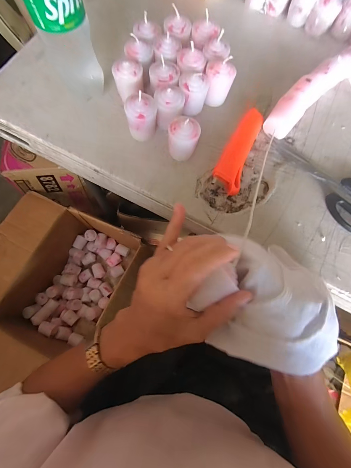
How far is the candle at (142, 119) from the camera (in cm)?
28.2
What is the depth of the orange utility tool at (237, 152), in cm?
30.2
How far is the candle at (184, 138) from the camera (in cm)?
28.2
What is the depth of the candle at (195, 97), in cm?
29.7
